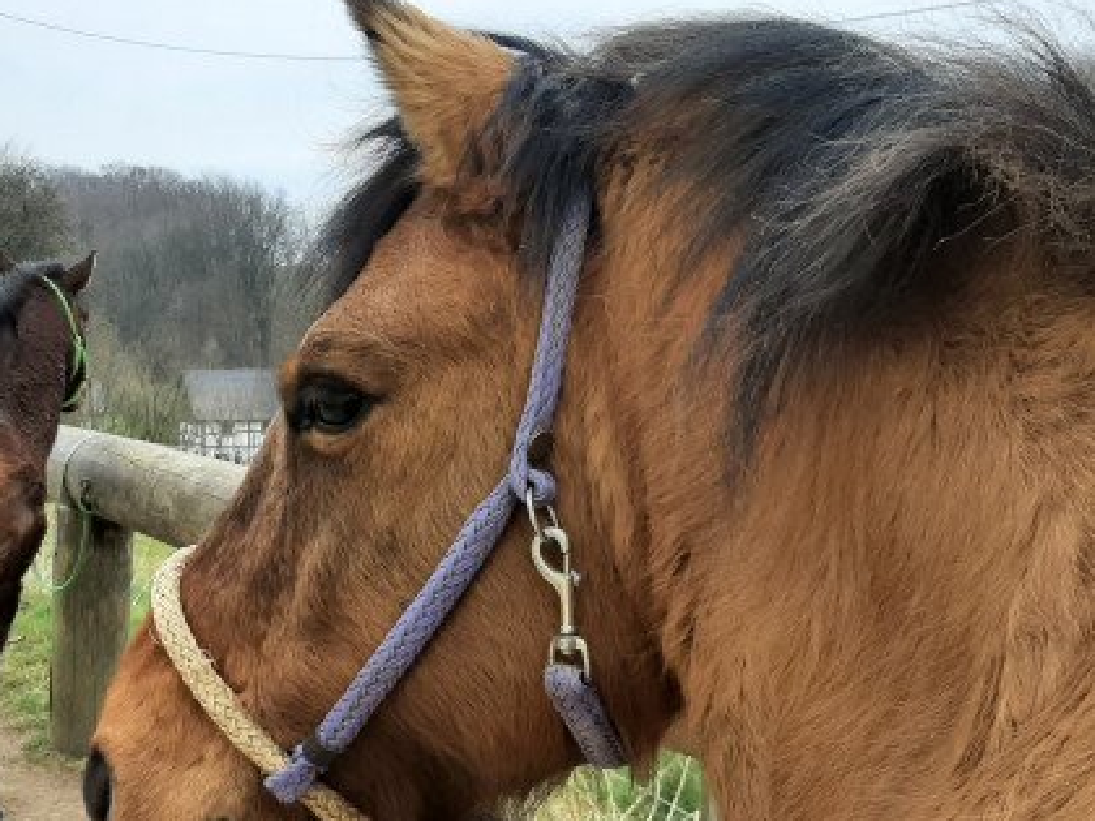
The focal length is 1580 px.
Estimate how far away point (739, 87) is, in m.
0.86
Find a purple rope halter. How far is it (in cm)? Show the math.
Location: (481, 548)
Edges: (288, 804), (590, 199)
Size in pixels = √((590 - 288)² + (804 - 199)²) = 676 px
Real size ≈ 37.5 cm
Depth = focal length · real size / size in pixels = 1580 · 37.5 / 676 = 87.6 cm
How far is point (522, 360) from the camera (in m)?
0.88
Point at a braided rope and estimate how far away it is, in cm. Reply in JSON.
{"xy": [254, 733], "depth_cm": 93.7}
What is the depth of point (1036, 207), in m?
0.78
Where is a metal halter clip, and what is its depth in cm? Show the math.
Location: (559, 582)
Edges: (530, 491), (582, 676)
Size in pixels = √((582 - 530)² + (676 - 491)²) = 192 px
Real size ≈ 10.5 cm
Depth = focal length · real size / size in pixels = 1580 · 10.5 / 192 = 86.4 cm
